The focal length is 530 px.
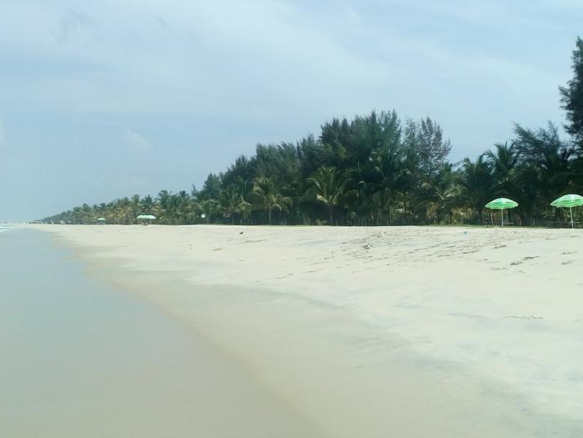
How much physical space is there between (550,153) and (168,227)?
4083 cm

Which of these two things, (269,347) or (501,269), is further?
(501,269)

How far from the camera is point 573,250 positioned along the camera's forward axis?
404 inches

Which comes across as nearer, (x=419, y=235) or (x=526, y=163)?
(x=419, y=235)

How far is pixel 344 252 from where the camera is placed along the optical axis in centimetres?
1572

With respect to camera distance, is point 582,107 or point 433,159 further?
point 433,159

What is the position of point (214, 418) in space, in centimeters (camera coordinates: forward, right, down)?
(411, -59, 153)

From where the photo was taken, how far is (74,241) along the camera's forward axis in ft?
139

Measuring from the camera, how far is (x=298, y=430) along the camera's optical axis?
12.5 feet

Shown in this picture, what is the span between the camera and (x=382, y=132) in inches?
2004

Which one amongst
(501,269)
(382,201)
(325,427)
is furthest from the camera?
(382,201)

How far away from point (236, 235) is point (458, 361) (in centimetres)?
2893

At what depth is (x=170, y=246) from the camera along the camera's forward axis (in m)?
27.4

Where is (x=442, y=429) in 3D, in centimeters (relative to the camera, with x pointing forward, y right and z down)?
(363, 104, 144)

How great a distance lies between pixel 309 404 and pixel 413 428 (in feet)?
3.06

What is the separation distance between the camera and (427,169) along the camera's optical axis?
50.8 meters

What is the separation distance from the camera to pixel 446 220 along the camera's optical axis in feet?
160

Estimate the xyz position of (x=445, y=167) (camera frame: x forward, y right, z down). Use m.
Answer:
(47.86, 13.87, -4.63)

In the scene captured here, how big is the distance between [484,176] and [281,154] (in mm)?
33428

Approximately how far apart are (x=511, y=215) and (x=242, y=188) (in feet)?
118

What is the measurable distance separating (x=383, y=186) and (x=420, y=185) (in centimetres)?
330

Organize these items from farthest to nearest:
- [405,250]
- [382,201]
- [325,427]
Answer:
[382,201] > [405,250] > [325,427]

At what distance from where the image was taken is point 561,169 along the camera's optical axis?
37723 millimetres
